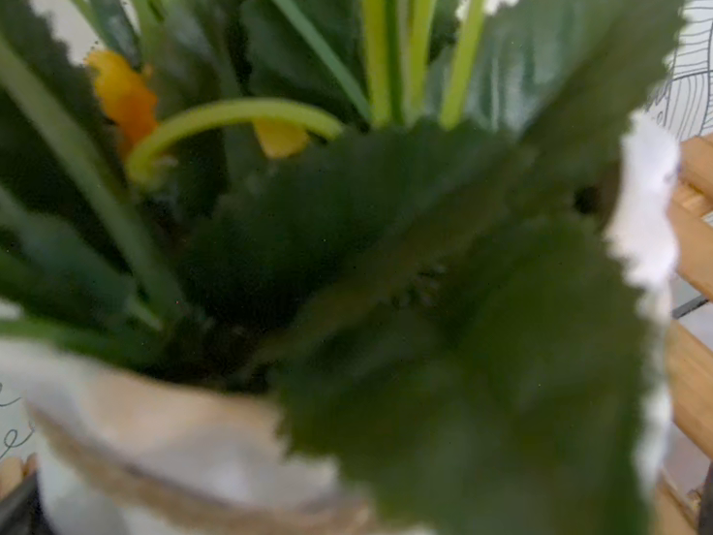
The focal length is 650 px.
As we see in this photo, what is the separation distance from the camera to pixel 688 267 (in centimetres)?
16.5

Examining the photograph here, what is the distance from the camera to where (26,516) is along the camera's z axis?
3.68 inches

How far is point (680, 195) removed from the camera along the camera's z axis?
7.36 inches

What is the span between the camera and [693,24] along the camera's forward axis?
0.387m

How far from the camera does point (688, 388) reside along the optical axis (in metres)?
0.144

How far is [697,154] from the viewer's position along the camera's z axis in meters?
0.195
